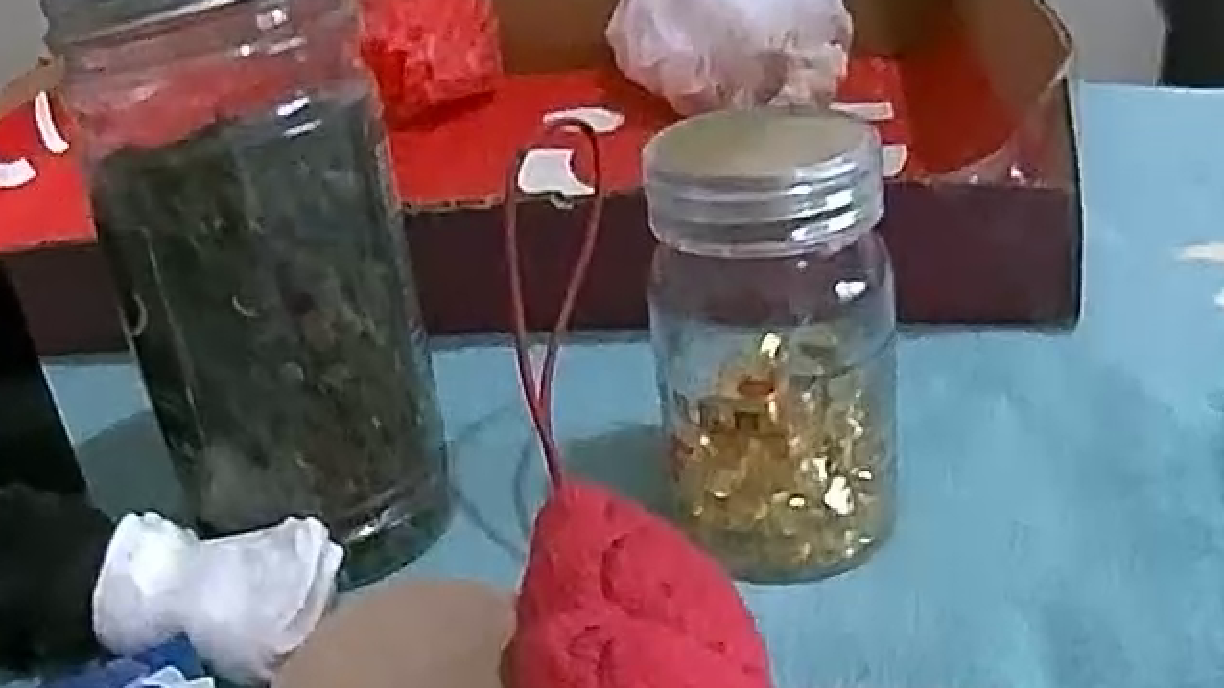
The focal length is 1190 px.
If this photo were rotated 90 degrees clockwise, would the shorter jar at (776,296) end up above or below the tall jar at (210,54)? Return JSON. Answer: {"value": "below"}
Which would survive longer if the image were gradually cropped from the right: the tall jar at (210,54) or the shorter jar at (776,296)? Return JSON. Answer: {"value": "the tall jar"}
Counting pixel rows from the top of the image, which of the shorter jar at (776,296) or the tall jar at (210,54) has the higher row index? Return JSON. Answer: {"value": "the shorter jar"}
